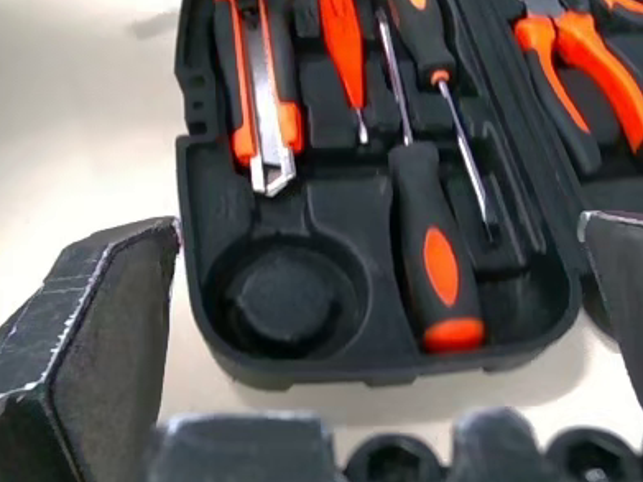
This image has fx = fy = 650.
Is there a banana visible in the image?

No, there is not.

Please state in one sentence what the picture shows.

The picture shows an open black tool case holding orange and black hand tools, including screwdrivers and a utility knife, with parts of a dark gripper at the edges of the view.

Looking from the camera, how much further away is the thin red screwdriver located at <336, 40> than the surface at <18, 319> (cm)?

23.8 cm

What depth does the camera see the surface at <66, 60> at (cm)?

32.0 cm

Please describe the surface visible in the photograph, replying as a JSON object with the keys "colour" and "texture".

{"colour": "off-white", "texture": "smooth"}

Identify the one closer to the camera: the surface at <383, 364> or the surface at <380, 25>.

the surface at <383, 364>

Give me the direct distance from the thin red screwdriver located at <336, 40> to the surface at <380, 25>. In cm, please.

2.6 cm

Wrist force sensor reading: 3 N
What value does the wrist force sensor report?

3 N

